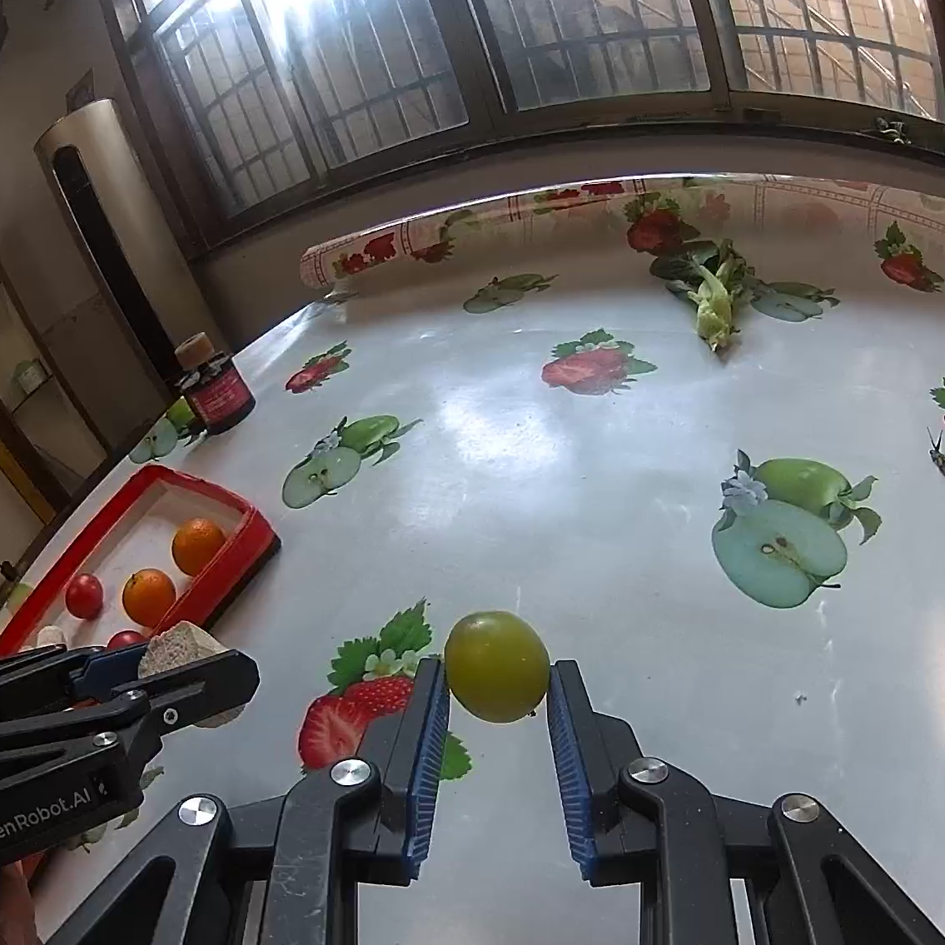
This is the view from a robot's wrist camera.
> Sliding the cork lid straight sideways in the image until it meets the green fruit at <496, 662>, which direction would it travel: left or right?
Right.
> Where, left or right, would the cork lid be in a left-right mirrored copy of the picture?
Right.
> If the two objects were actually the same size, which would look bigger in the image, the cork lid or the green fruit at <496, 662>?
The green fruit.
> First claim: the cork lid is not nearer the camera than the green fruit at <496, 662>. Second claim: the green fruit at <496, 662> is not nearer the camera than the cork lid. Which is mistaken, the second claim or the first claim?
The second claim.
> If this photo were printed and then turned round through a full circle, which side would the red-rimmed tray at <126, 538> be on, left or right?
Left.
> If I flick the red-rimmed tray at <126, 538> sideways toward whichever left-or-right border of the image is closest, does it go left or right?
Left.
